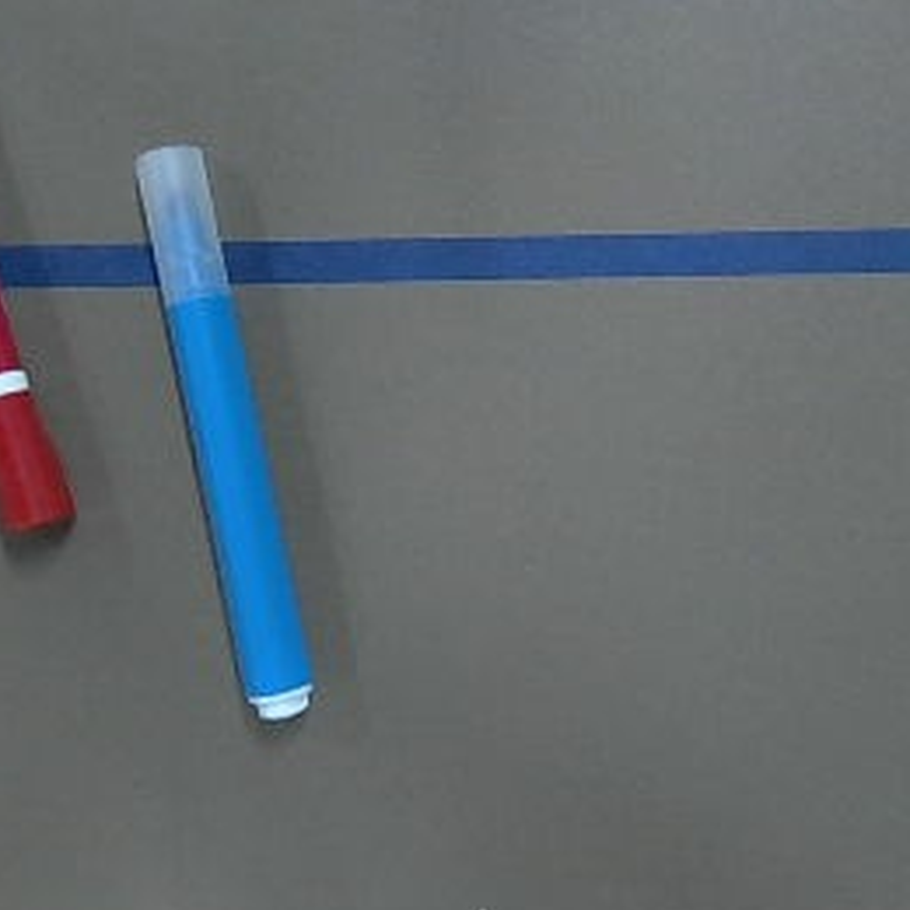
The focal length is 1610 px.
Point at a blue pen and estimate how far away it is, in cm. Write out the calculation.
Pixel: (176, 201)
Endpoints: (167, 147), (285, 720)
Size in the image = √((285 − 167)² + (720 − 147)²) = 585 px
Actual size ≈ 13.4 cm
Distance from the camera = focal length × actual size / size in the image = 1610 × 13.4 / 585 = 36.9 cm
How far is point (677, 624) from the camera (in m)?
0.376
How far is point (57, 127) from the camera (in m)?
0.383
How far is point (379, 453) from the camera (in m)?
0.379
